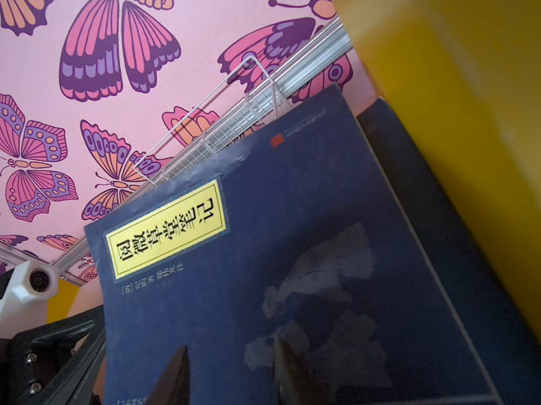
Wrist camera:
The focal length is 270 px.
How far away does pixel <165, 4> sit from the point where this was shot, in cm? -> It's about 32cm away.
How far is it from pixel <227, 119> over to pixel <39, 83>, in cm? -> 30cm
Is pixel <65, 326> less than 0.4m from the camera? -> Yes.
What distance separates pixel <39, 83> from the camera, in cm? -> I'd say 37cm.
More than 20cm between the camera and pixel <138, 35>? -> Yes.
